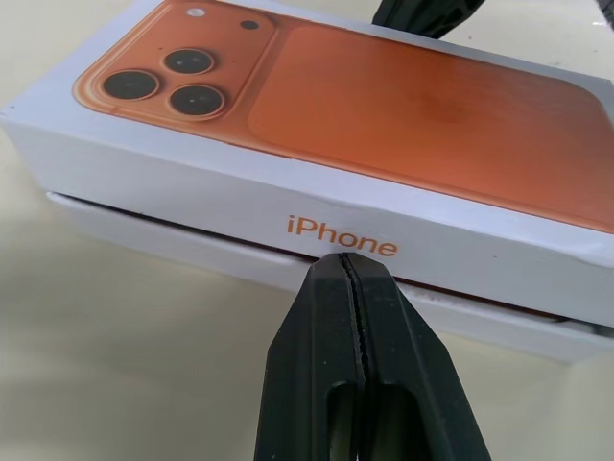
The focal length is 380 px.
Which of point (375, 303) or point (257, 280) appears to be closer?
point (375, 303)

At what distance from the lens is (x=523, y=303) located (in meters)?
0.10

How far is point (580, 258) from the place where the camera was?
0.08 meters

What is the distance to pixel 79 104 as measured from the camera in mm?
95

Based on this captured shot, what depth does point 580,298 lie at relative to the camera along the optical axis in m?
0.09

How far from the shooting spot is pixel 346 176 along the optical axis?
0.09 m

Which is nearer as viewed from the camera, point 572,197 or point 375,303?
point 375,303

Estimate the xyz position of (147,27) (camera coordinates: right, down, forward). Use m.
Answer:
(-0.051, -0.066, 0.120)

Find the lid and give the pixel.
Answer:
(384, 107)

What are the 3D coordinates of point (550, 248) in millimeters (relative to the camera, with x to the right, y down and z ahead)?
(54, 4, 83)

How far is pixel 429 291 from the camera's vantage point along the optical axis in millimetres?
105

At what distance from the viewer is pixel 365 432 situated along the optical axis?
0.06 meters

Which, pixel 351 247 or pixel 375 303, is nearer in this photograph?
pixel 375 303

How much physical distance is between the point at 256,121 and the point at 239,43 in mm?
40

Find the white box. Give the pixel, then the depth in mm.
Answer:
[193,252], 113 mm

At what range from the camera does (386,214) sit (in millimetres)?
85

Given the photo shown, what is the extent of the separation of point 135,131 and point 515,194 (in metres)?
0.09

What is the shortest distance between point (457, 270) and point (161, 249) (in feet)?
0.28
